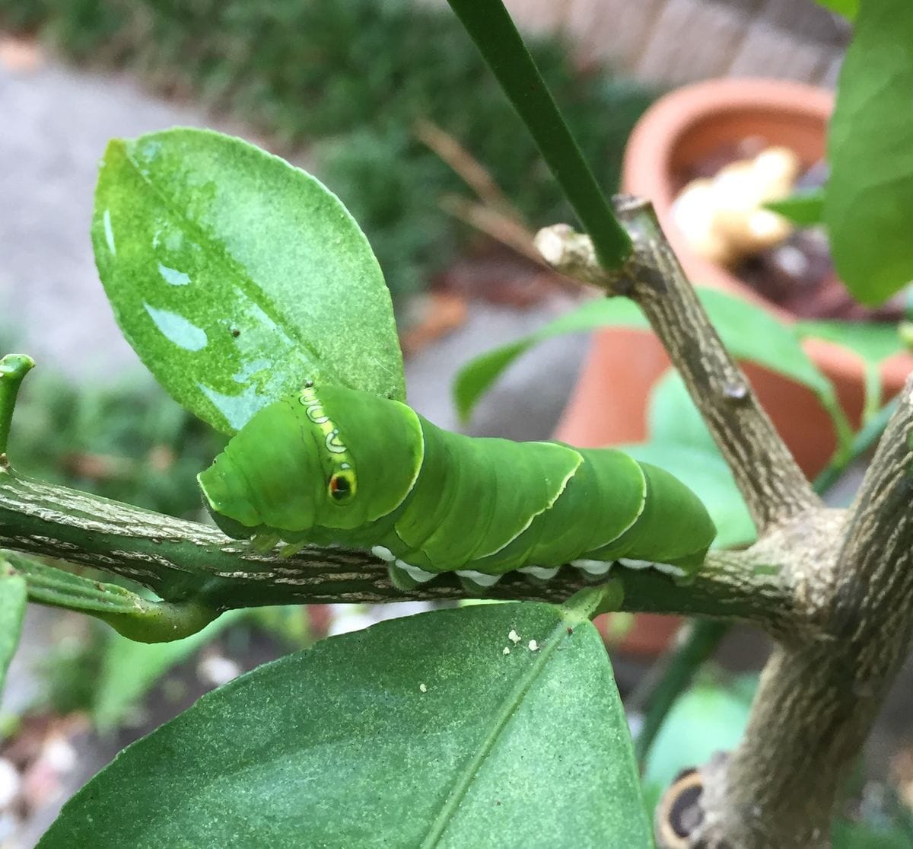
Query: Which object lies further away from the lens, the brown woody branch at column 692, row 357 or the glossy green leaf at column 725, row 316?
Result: the glossy green leaf
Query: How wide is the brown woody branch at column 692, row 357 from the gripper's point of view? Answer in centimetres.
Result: 0.4 centimetres
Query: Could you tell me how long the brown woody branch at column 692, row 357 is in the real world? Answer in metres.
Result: 0.032 metres
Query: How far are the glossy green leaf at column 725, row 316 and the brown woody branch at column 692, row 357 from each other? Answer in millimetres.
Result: 57 millimetres
